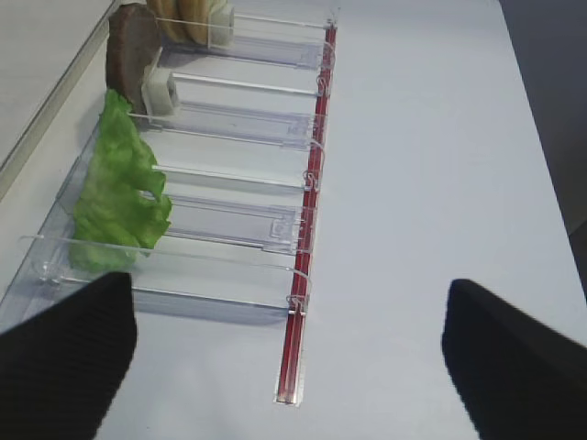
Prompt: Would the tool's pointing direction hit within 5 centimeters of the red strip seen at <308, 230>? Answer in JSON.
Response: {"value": false}

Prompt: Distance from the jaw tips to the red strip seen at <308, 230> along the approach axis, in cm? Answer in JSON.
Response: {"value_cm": 20.2}

